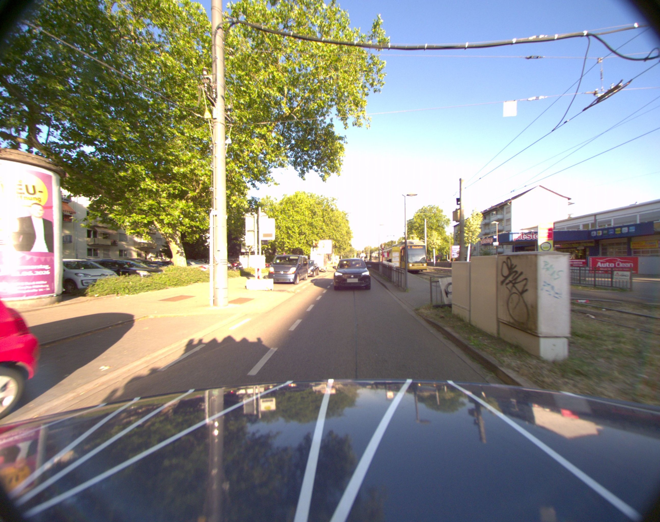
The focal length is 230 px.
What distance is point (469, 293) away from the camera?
4704 mm

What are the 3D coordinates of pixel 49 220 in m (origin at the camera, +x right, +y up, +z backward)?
(-7.92, 1.21, -6.51)

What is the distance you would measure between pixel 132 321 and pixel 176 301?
278cm

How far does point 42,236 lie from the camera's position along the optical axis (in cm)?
633

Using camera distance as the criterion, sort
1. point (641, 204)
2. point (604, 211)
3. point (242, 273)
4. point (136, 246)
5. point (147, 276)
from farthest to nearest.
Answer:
point (136, 246)
point (604, 211)
point (641, 204)
point (242, 273)
point (147, 276)

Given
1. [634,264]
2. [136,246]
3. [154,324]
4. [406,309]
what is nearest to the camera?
[154,324]

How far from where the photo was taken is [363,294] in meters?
10.9

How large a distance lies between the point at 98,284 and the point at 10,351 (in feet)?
27.6

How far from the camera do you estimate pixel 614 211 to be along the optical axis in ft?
111

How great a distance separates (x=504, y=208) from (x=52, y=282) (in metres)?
74.0

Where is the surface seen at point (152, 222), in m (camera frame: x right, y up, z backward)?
(-8.66, 1.99, -11.19)

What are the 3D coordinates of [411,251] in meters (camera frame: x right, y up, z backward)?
(7.98, 1.19, -22.97)

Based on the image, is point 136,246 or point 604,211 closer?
point 604,211

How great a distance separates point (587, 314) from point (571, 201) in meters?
67.5

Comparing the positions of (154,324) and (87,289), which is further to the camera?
(87,289)

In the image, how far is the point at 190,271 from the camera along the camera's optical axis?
44.5 feet

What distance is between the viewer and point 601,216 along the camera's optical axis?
117ft

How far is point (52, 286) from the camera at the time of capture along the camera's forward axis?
6.62 meters

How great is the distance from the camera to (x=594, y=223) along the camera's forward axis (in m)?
36.9

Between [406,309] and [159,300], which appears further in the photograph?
[159,300]

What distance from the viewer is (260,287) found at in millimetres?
11492

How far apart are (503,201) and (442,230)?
2001 centimetres

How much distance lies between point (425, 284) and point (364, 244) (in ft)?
118
